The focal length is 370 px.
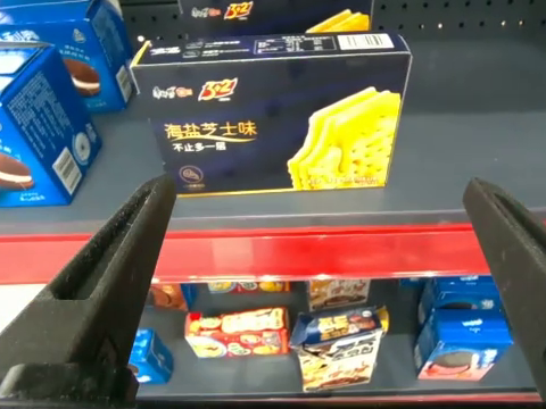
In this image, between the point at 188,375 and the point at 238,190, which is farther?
the point at 188,375

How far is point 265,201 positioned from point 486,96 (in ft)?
0.830

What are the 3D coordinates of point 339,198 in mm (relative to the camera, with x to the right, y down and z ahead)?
(51, -5, 280)

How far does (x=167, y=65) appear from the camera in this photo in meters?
0.222

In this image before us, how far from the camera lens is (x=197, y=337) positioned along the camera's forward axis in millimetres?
568

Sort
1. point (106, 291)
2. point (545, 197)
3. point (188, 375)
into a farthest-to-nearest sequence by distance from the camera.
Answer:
point (188, 375), point (545, 197), point (106, 291)

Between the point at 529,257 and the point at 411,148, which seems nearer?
the point at 529,257

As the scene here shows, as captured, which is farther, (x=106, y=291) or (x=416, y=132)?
(x=416, y=132)

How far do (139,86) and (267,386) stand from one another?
0.501 m

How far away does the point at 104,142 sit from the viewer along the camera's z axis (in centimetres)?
35.0

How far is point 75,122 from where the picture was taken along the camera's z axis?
1.012 feet

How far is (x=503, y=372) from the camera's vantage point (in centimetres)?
56.1

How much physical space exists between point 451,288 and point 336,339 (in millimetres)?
191

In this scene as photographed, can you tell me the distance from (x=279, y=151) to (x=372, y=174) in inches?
2.83

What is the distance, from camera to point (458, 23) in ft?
1.441

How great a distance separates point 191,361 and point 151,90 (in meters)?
0.503

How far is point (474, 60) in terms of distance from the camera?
1.339 ft

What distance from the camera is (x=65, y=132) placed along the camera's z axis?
0.968ft

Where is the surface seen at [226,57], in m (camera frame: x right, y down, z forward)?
(-0.027, -0.086, 0.220)

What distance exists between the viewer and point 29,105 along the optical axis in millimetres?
258

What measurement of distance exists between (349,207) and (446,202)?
0.234 ft

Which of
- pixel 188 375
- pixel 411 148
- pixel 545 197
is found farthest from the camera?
pixel 188 375

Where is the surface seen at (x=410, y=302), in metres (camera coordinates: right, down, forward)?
(0.242, 0.173, 0.643)
